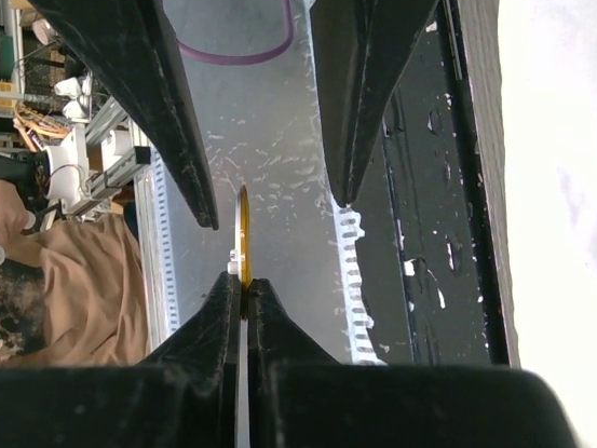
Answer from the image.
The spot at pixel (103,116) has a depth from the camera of 81.9 cm.
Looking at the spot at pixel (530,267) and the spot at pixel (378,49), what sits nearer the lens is the spot at pixel (378,49).
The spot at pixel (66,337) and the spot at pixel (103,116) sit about 46.0 cm from each other.
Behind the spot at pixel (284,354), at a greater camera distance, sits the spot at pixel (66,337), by 83.9 cm.
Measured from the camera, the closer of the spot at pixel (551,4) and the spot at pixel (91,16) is the spot at pixel (91,16).
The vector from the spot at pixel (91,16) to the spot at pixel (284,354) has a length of 6.8 cm.
